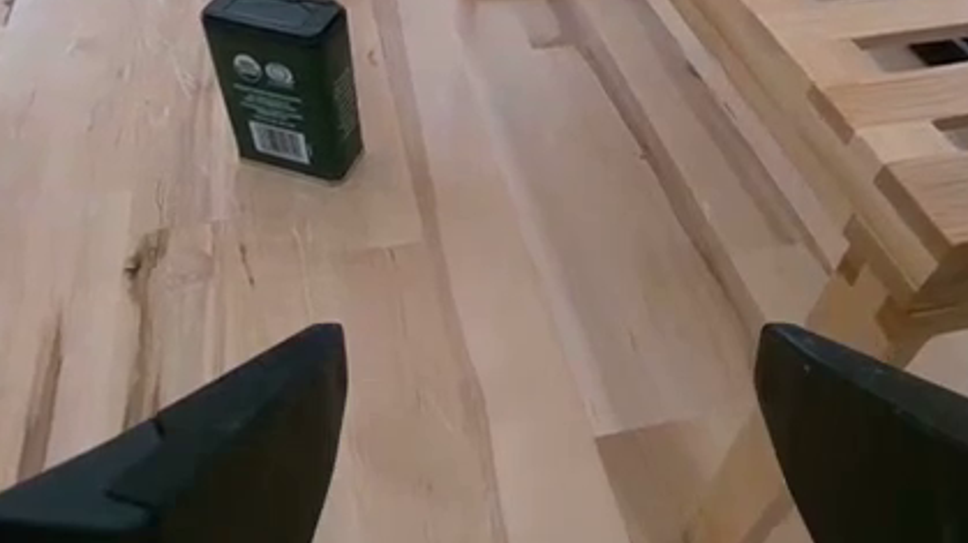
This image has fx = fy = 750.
<question>Where is the black lid at (266, 8) relative to my fingertips, in my own frame, in mm? No need to be exact. Digits only. Count right and up and forward as positive.</question>
<answer>[-107, 35, 246]</answer>
